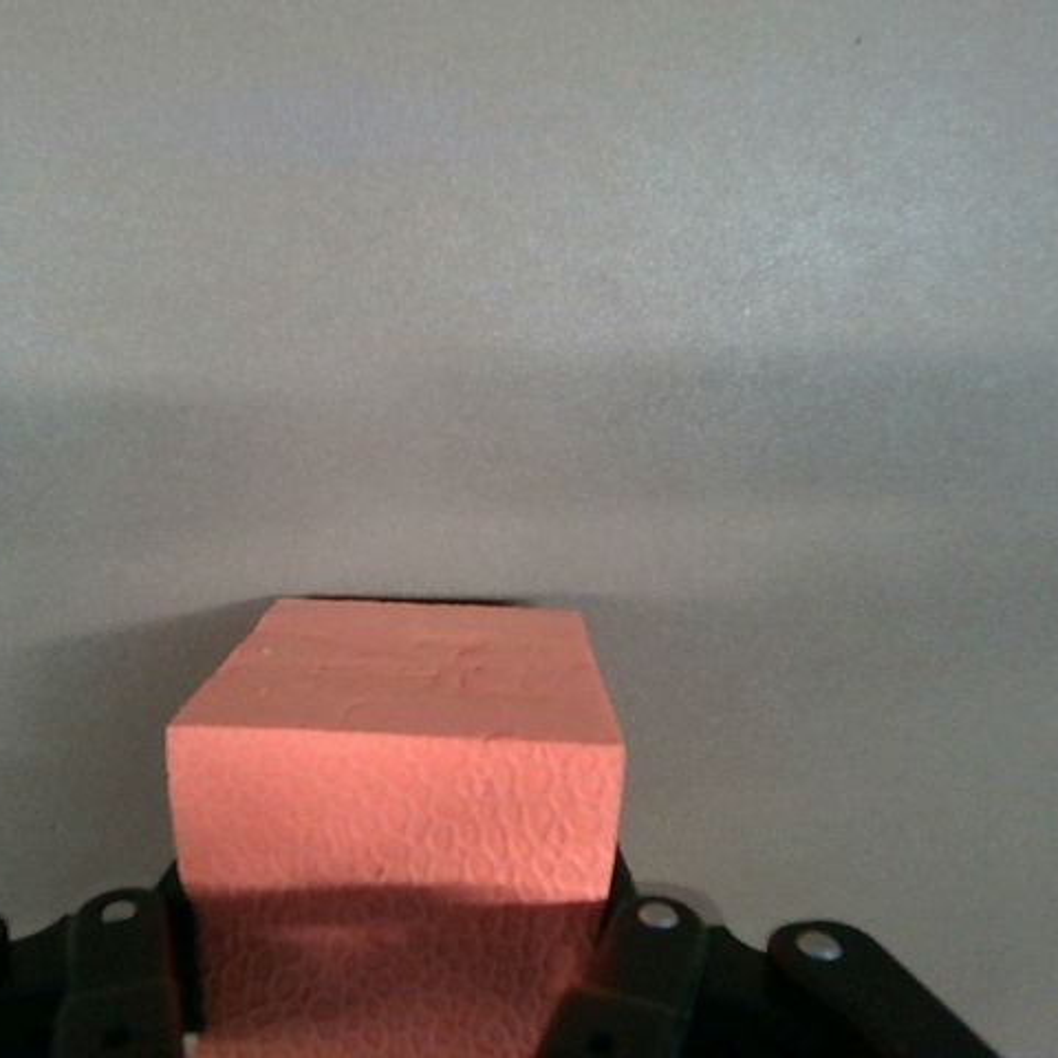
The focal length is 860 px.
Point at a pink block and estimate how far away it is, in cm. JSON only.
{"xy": [397, 772], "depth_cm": 10.9}
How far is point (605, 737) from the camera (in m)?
0.111
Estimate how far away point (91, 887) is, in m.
0.181
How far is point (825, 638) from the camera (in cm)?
19.2
